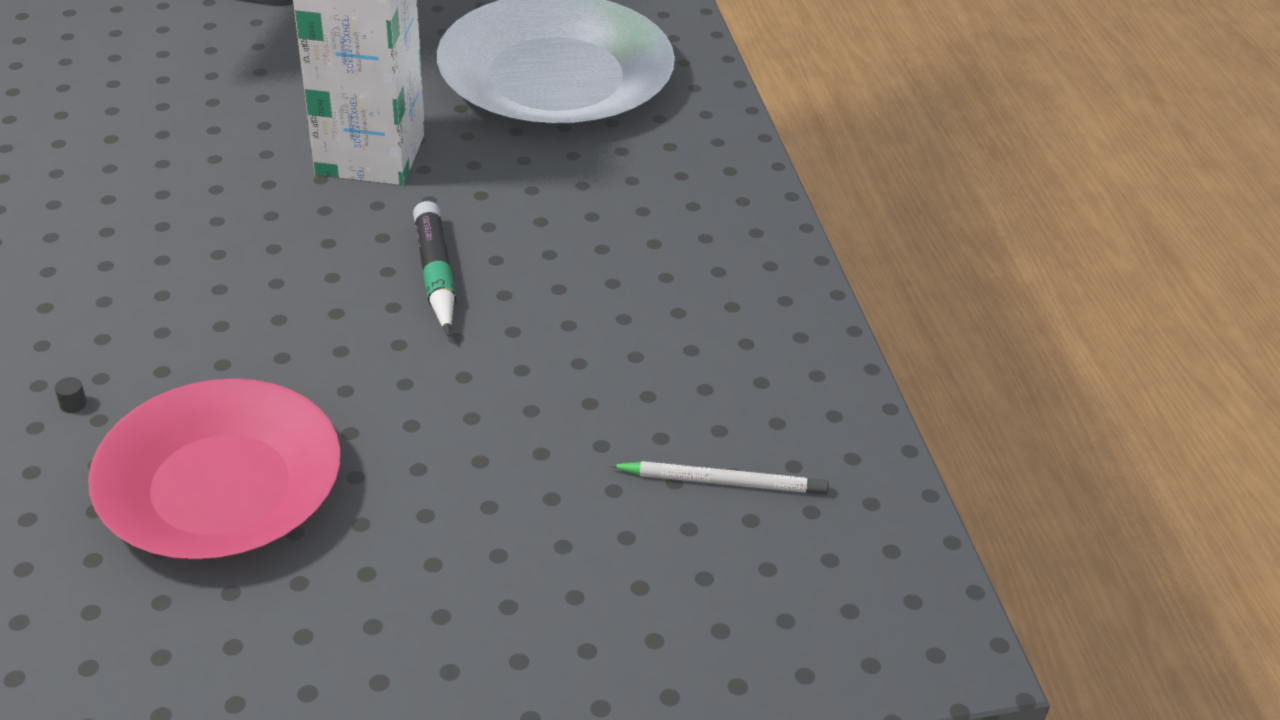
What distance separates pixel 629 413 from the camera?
993 mm

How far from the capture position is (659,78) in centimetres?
123.6

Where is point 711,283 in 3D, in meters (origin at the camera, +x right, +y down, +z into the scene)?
(0.049, -0.052, 1.087)

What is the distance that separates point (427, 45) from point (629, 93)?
181 mm

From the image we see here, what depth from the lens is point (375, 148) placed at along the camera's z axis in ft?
3.720

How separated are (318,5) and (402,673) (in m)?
0.465

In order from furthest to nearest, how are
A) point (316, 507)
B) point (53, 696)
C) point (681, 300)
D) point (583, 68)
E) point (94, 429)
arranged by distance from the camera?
point (583, 68) > point (681, 300) > point (94, 429) > point (316, 507) > point (53, 696)

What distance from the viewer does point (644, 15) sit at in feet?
4.391

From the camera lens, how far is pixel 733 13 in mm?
2596

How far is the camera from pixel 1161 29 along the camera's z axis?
261.3 cm

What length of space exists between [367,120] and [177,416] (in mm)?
273

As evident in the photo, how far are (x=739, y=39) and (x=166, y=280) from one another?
1.613 meters

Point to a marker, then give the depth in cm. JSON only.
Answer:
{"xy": [435, 262], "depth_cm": 106.3}

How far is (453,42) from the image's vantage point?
4.143ft

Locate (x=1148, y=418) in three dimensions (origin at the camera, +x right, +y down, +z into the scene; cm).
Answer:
(62.1, 7.1, 194.3)

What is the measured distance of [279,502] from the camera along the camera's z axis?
922 millimetres

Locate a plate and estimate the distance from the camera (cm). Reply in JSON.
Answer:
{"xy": [214, 468], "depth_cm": 93.9}

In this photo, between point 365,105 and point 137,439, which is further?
point 365,105

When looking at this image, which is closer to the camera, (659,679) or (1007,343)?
(659,679)
